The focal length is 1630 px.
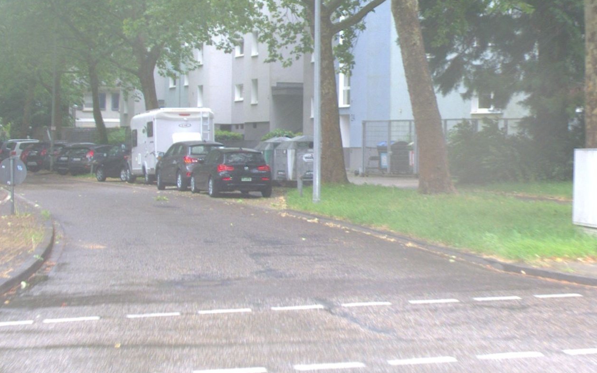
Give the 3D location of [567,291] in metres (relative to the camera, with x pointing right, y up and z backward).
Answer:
(2.76, -1.07, -16.63)

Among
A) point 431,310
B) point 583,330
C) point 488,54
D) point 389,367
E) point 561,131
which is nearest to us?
point 389,367

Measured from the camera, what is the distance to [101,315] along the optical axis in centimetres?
1413

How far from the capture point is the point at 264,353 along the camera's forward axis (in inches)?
479

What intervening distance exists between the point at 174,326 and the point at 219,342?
1108 millimetres

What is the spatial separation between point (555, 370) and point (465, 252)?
11128 mm

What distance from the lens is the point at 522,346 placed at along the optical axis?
1251cm

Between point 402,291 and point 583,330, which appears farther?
point 402,291

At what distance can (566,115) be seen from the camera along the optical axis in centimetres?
4755

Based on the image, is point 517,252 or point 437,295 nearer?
point 437,295

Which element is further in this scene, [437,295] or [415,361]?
[437,295]

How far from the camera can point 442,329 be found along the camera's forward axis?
13.5 meters

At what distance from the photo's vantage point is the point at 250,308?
49.8 ft

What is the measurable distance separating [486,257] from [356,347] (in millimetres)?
8823

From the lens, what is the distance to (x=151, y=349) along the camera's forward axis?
12.3 metres

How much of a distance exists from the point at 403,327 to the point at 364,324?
35cm

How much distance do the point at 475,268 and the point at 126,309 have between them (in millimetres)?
6364

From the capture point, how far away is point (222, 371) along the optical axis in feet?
36.3

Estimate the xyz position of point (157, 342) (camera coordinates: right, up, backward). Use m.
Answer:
(-1.20, -1.33, -14.00)

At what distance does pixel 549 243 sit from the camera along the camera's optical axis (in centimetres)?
1992

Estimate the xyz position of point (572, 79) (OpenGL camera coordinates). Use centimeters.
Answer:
(786, 306, -4650)

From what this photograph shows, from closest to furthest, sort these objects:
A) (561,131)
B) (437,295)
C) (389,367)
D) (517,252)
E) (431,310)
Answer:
(389,367), (431,310), (437,295), (517,252), (561,131)

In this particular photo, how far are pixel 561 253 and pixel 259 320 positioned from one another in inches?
255
